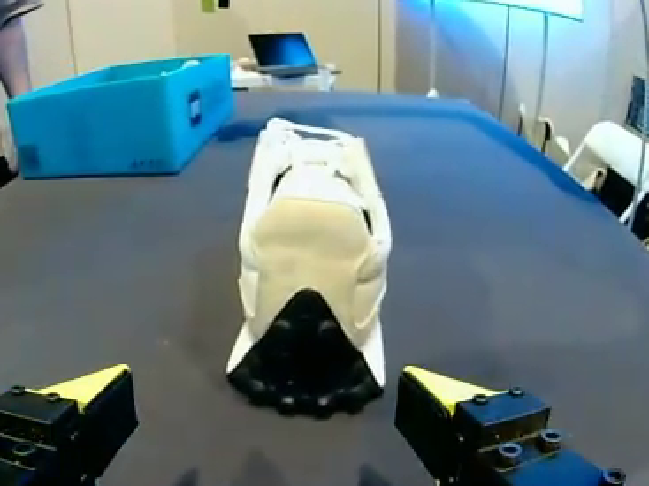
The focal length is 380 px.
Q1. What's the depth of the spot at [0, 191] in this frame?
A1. 43.5 cm.

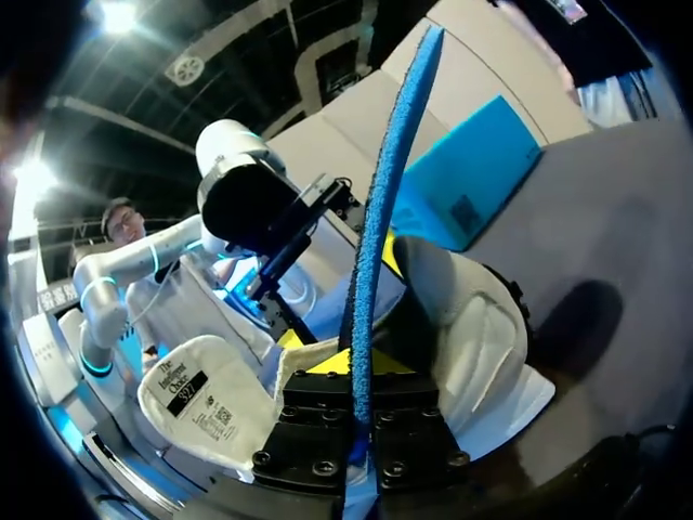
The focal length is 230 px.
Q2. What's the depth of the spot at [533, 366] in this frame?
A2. 11.1 cm.

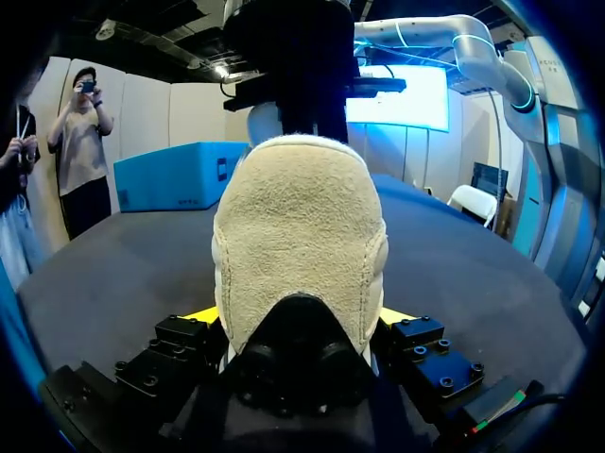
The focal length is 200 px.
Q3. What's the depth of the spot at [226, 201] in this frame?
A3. 7.6 cm.

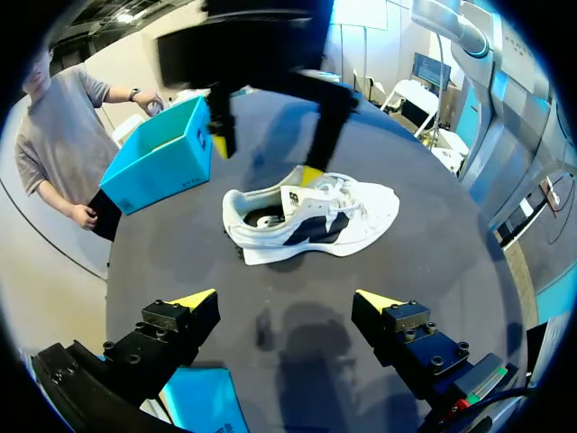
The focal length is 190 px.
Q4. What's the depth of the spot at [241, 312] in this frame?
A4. 26.5 cm.

